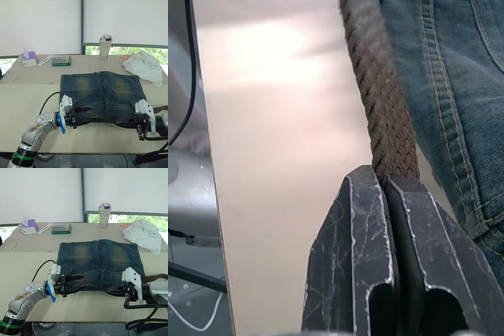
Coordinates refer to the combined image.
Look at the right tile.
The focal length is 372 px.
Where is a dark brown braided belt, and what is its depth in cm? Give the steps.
Position in the image: (371, 65)
Opposite edges: (348, 51), (389, 41)
Size in pixels = √((389 − 348)² + (51 − 41)²) = 42 px
True size ≈ 1.2 cm
Distance = focal length × true size / size in pixels = 372 × 1.2 / 42 = 10.6 cm
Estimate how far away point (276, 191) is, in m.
0.215
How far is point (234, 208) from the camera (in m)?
0.213
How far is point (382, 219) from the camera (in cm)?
6.9
